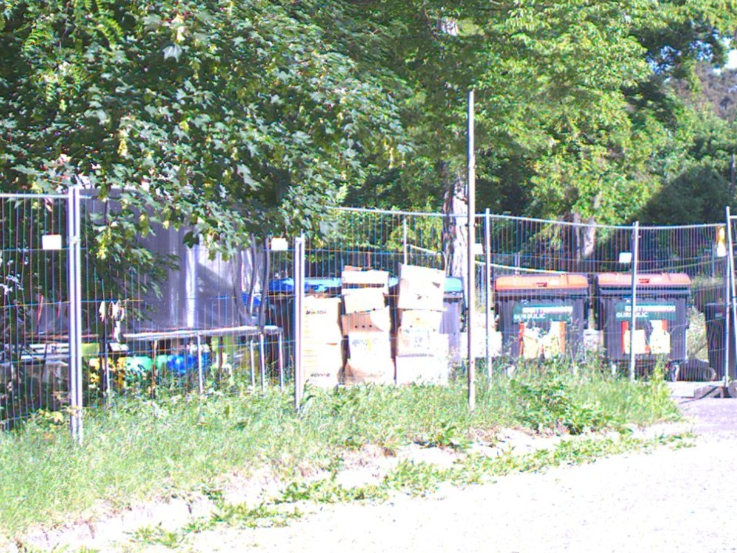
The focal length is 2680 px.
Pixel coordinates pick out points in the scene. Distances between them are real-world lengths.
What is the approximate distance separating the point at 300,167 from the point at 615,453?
4654mm

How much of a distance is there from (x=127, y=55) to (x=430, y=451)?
442 cm

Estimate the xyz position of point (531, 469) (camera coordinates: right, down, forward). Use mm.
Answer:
(1233, 1458, 20320)

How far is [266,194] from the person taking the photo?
1911cm

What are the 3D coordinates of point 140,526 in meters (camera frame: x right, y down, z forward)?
(-1.38, 1.50, 16.16)

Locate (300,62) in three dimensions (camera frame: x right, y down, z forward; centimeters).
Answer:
(-47, -146, 1838)

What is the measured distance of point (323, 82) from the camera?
18479 mm

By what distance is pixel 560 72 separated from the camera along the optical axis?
3755 cm

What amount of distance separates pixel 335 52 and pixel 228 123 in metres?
3.51

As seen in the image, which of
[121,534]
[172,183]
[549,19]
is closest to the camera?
[121,534]

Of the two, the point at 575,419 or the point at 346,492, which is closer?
the point at 346,492

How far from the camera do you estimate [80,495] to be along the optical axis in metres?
15.8

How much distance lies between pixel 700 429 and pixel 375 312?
10.1m

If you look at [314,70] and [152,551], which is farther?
[314,70]

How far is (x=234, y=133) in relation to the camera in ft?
59.8

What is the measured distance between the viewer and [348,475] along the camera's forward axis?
60.1ft

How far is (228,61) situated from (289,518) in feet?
11.2

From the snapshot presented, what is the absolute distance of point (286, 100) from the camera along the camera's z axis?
733 inches

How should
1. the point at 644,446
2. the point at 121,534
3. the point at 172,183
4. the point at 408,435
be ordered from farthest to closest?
the point at 644,446, the point at 408,435, the point at 172,183, the point at 121,534

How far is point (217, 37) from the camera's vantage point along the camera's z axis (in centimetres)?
1784

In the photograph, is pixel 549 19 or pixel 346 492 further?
pixel 549 19

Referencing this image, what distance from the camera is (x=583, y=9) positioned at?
106ft

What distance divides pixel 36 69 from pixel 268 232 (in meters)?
4.19
